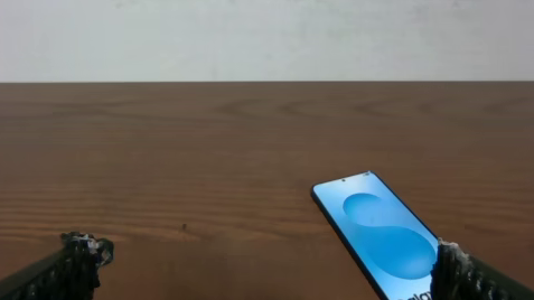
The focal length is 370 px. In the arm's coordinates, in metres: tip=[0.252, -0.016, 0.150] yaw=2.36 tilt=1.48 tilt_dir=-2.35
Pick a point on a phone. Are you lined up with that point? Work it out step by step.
Phone: pixel (387, 238)
Going straight down, the gripper lands: below the picture
Gap right in the picture ~ 0.101 m
Gap up in the picture ~ 0.157 m
Picture right, in the arm's axes = (cos(yaw), sin(yaw)) = (cos(2.36), sin(2.36)) = (-0.710, 0.704)
Picture up, in the arm's axes = (-sin(yaw), cos(yaw)) = (-0.704, -0.710)
Move = gap right * picture right + gap up * picture up = 0.101 * (-0.710, 0.704) + 0.157 * (-0.704, -0.710) = (-0.182, -0.040) m
Target = tip + move = (0.252, -0.016) + (-0.182, -0.040) = (0.070, -0.056) m
Length of the move = sqrt((-0.182)**2 + (-0.040)**2) = 0.186 m
Lined up (within 0.02 m)? 0.186 >= 0.02, so no
